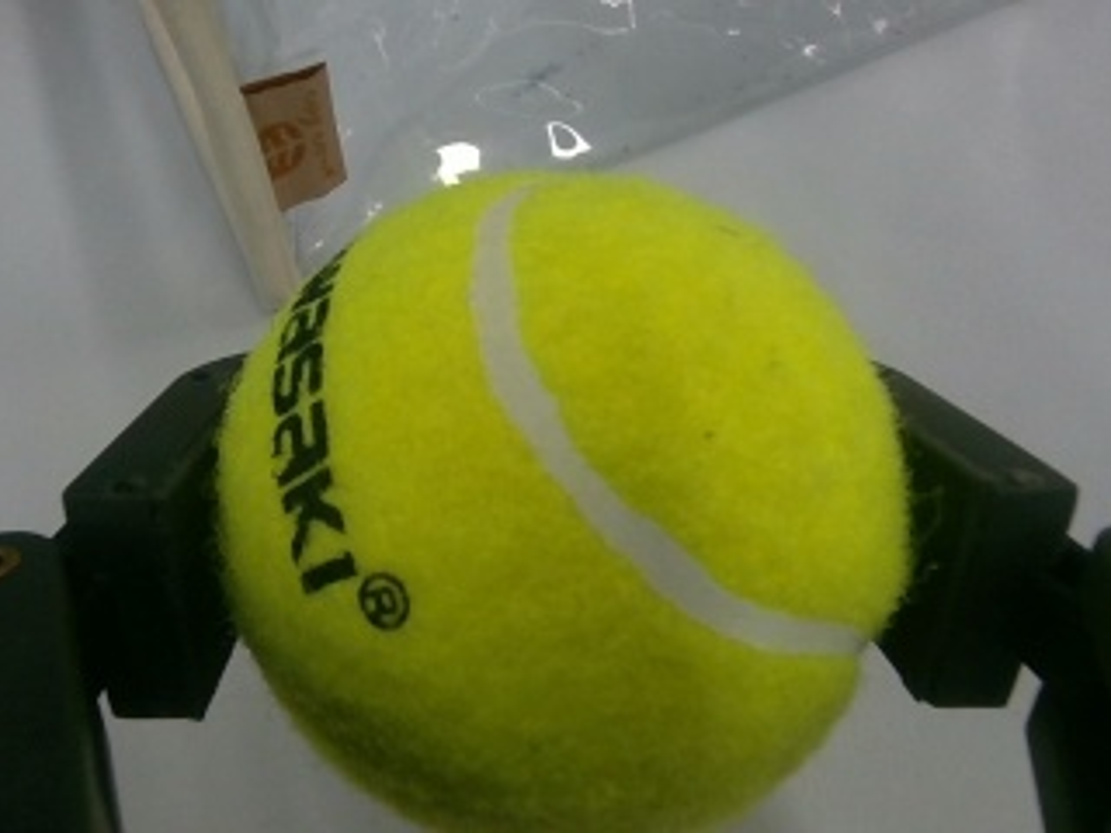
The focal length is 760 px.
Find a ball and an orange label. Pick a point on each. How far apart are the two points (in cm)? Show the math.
Ball: pixel (560, 505), depth: about 5.9 cm
Orange label: pixel (300, 137), depth: about 14.9 cm
Offset across the image: about 7.5 cm
Depth offset = 14.9 - 5.9 = 9.0 cm
Straight-line distance = sqrt(offset across the image^2 + depth offset^2) = sqrt(7.5^2 + 9.0^2) = 11.7 cm
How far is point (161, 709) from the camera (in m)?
0.079
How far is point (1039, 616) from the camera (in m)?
0.074
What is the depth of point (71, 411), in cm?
18.3
